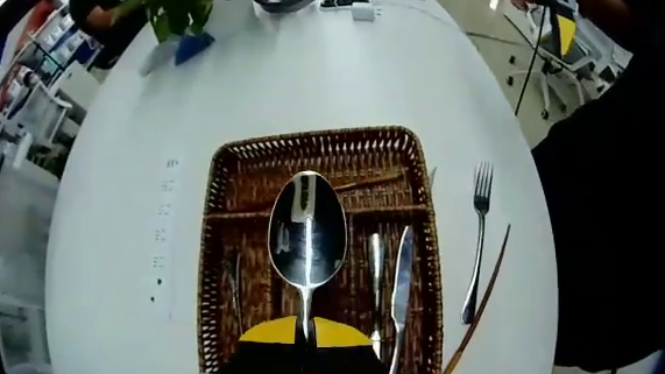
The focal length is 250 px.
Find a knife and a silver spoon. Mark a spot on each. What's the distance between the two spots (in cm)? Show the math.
Knife: at (403, 274), depth ≈ 25.0 cm
Silver spoon: at (308, 240), depth ≈ 12.4 cm
Gap in the image plane ≈ 12.3 cm
Depth gap = 25.0 - 12.4 = 12.6 cm
Total distance = √(gap in the image plane² + depth gap²) = √(12.3² + 12.6²) = 17.6 cm
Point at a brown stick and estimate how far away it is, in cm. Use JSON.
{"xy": [492, 283], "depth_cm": 22.8}
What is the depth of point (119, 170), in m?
0.42
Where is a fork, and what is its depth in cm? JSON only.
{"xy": [483, 173], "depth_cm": 27.5}
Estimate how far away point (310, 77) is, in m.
0.38
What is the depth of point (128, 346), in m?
0.28
